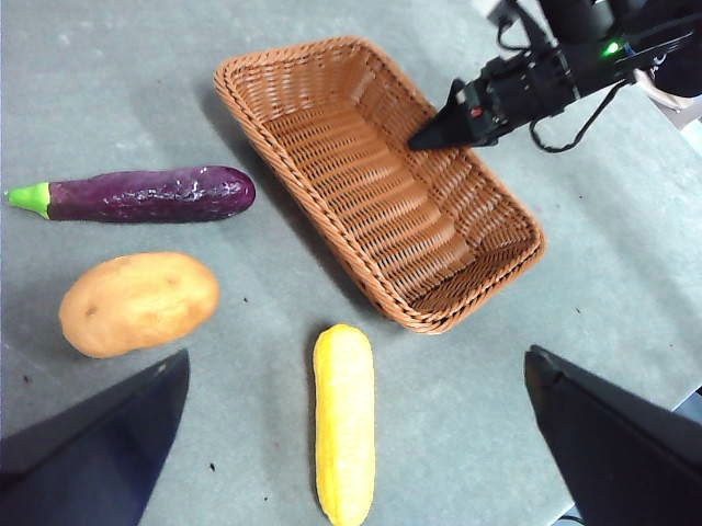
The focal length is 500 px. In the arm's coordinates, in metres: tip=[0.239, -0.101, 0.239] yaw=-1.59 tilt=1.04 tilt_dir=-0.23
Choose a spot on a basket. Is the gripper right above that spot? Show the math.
Basket: at (330, 77)
Spot straight below the gripper: (231, 520)
Gap right in the image: about 0.032 m
Gap up in the image: about 0.412 m
Image right, in the arm's axes = (cos(yaw), sin(yaw)) = (cos(-1.59), sin(-1.59)) = (-0.019, -1.000)
Image up, in the arm's axes = (-sin(yaw), cos(yaw)) = (1.000, -0.019)
Move = gap right * image right + gap up * image up = 0.032 * (-0.019, -1.000) + 0.412 * (1.000, -0.019) = (0.411, -0.040) m
Target = tip + move = (0.239, -0.101) + (0.411, -0.040) = (0.650, -0.141) m
Distance to move = sqrt(0.411^2 + (-0.040)^2) = 0.413 m
Lined up (within 0.02 m)? 0.413 >= 0.02, so no
